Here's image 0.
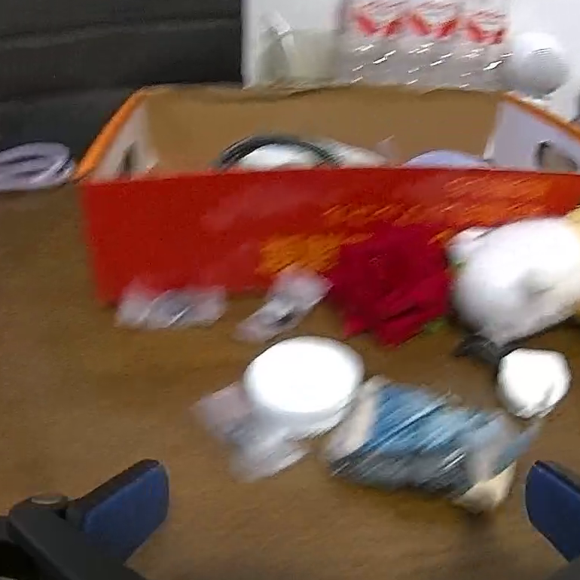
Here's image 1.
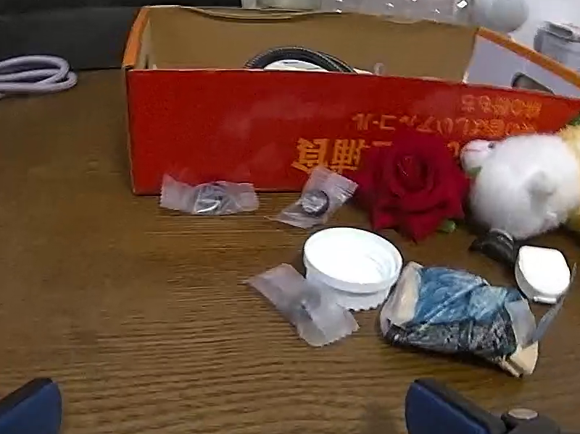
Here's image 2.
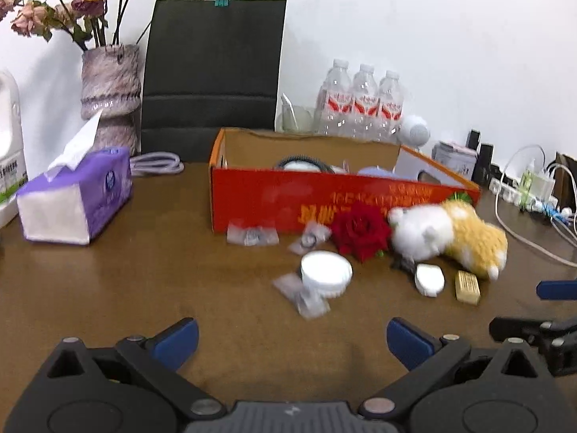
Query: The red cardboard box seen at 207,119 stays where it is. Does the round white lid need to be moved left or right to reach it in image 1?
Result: left
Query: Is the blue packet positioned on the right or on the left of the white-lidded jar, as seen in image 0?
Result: right
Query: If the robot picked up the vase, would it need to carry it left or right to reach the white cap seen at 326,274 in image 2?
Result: right
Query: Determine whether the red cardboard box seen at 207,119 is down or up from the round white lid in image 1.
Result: up
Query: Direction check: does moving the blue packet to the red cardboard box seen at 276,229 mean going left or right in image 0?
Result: left
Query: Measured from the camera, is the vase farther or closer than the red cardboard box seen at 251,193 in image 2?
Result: farther
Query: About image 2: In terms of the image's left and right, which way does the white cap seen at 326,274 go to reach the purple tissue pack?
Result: left
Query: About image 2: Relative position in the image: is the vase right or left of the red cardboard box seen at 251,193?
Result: left
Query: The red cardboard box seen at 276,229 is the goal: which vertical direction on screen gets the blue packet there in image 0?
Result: up
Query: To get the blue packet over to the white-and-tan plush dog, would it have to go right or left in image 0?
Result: right
